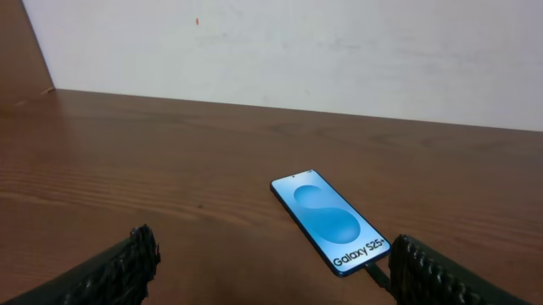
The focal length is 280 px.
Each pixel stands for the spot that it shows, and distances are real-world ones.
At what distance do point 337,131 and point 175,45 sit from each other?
1.226 feet

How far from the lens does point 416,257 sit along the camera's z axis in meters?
0.081

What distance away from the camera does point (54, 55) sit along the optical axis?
23.44 inches

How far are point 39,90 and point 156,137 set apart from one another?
0.361m

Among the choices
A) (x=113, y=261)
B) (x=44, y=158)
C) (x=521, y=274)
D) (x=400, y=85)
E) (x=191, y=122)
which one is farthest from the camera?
(x=400, y=85)

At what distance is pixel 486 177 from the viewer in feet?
1.419

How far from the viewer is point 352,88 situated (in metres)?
0.587

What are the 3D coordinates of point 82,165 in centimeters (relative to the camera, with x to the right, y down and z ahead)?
(-27.8, 1.9, 39.7)

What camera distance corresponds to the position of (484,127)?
59.6 cm

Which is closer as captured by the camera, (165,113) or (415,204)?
(415,204)

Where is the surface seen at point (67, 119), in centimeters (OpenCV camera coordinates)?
(-38.9, -6.2, 51.4)

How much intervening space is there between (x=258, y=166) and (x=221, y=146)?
3.18 inches

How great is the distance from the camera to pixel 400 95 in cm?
58.8

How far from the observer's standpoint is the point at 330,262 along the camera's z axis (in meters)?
0.278

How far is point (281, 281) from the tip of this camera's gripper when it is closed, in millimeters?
192

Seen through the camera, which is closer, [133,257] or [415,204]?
[133,257]

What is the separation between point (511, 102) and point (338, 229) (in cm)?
54.2

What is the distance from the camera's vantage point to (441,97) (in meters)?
0.583

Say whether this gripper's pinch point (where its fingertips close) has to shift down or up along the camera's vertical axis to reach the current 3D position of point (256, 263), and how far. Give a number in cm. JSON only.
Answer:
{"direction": "down", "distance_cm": 7.9}

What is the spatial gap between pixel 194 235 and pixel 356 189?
0.737 feet

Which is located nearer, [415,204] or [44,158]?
[415,204]

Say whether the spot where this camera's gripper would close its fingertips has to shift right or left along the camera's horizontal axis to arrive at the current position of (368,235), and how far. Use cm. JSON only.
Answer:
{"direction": "right", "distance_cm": 10.7}

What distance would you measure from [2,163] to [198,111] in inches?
12.45

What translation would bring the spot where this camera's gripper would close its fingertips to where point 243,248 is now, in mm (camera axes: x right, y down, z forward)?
(-32, 69, 199)

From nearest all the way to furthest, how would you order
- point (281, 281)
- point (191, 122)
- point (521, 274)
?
1. point (281, 281)
2. point (521, 274)
3. point (191, 122)

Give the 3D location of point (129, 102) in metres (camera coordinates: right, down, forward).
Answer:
(-0.315, -0.111, 0.598)

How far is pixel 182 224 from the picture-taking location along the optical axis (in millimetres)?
317
